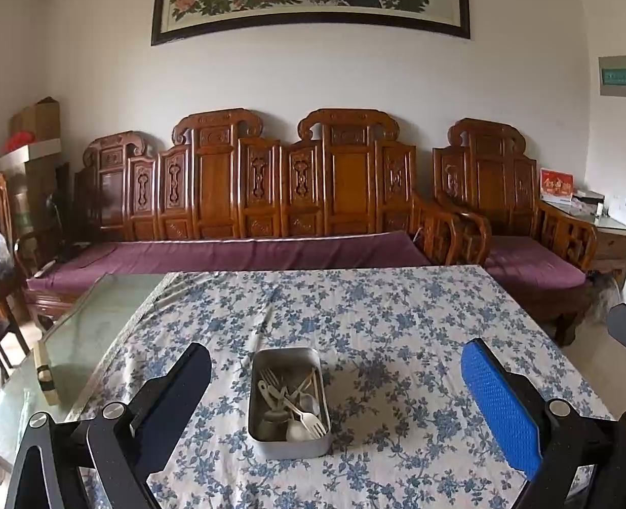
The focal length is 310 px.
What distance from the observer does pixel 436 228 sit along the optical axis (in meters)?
1.214

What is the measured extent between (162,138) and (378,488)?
1.847 meters

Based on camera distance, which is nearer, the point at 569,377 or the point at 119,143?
the point at 569,377

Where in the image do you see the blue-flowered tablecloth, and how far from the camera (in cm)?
(387, 318), 73.7 cm

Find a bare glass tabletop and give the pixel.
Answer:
(84, 333)

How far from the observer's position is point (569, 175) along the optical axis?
1.428m

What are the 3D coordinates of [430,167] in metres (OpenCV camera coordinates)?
(0.643, -0.482, 1.584)

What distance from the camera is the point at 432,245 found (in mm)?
1266

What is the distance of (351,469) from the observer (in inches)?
14.88

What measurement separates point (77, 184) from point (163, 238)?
792mm

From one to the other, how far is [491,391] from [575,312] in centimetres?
159.1

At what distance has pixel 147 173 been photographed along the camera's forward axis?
1.570 m

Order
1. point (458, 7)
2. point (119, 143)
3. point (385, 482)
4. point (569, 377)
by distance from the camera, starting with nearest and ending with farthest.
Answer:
point (385, 482), point (569, 377), point (458, 7), point (119, 143)

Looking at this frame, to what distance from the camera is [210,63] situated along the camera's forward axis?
140.8 cm

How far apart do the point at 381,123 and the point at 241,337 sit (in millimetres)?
1279

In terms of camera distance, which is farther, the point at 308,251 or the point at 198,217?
the point at 198,217

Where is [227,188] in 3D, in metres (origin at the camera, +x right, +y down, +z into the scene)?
(-0.454, -0.343, 1.574)

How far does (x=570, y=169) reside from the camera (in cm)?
150.8

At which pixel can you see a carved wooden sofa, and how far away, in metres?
(257, 194), 1.576 metres

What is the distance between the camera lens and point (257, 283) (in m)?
0.911

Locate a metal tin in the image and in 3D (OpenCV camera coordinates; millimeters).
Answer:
(307, 449), at (-13, 283, 389)
